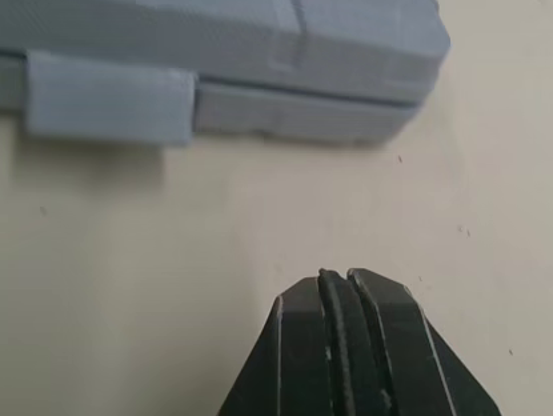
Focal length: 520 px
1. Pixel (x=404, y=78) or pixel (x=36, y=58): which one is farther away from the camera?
pixel (x=404, y=78)
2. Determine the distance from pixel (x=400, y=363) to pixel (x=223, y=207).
3.5 inches
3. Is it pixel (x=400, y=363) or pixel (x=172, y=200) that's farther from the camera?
pixel (x=172, y=200)
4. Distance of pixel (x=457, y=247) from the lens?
6.4 inches
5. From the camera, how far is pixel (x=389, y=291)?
3.0 inches
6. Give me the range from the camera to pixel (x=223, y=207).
5.7 inches
